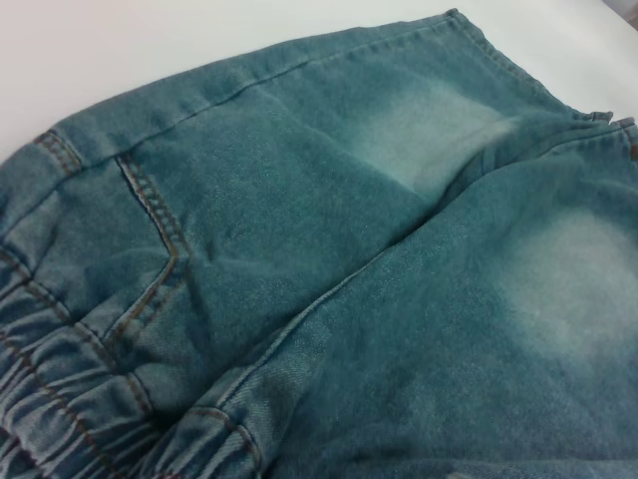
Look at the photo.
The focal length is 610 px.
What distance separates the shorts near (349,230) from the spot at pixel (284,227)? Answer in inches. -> 1.4 inches
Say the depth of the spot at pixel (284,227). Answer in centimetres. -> 28.9 centimetres
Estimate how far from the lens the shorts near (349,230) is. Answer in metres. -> 0.306 metres
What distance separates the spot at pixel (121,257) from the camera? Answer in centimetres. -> 23.9 centimetres
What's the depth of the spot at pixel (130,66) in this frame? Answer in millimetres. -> 342 millimetres
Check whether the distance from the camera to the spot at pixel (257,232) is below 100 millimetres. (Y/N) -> N
